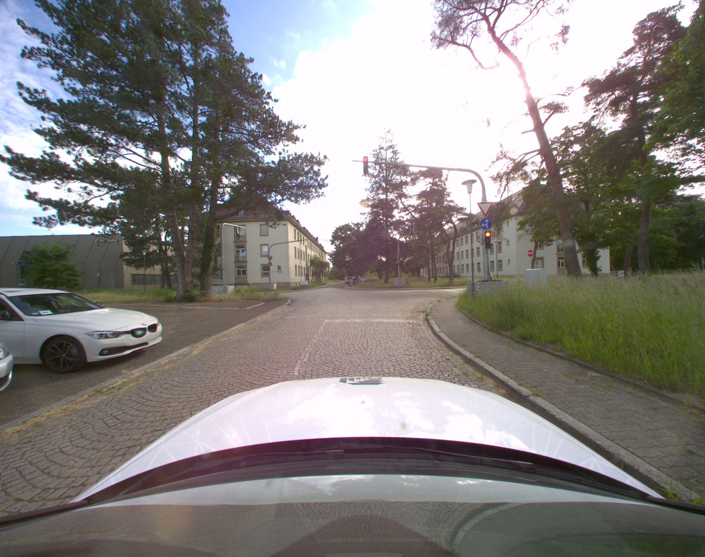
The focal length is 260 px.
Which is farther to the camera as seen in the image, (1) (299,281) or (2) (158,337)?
(1) (299,281)

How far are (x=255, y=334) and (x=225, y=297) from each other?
39.5 feet

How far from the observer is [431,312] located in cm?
1050

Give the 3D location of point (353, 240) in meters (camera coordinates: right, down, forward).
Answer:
(-0.82, -7.22, 52.92)

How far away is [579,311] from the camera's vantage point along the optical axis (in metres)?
4.92

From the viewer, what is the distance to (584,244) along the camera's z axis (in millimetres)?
21345

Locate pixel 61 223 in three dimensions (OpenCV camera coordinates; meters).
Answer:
(-15.91, -2.83, 14.19)

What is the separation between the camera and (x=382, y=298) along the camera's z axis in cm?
1867

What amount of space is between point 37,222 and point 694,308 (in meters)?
23.7

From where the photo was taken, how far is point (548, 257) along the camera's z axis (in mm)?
46381

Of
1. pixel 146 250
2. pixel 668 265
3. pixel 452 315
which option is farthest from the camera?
pixel 668 265

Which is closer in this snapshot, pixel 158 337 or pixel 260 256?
pixel 158 337

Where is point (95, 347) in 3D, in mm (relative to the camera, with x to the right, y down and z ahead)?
(-4675, 1246, 4703)

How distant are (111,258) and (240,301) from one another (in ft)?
146

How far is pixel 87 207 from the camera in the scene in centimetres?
1260

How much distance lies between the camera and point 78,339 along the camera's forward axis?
4.65 meters

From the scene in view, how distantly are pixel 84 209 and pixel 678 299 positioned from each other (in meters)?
19.4

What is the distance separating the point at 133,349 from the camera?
5237mm

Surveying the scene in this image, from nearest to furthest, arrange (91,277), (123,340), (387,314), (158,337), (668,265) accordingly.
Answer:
(123,340) < (158,337) < (387,314) < (91,277) < (668,265)

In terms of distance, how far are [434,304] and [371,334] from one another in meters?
7.43

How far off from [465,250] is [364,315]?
6448cm

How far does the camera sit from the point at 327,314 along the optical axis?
36.3 feet

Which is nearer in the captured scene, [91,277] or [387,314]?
[387,314]
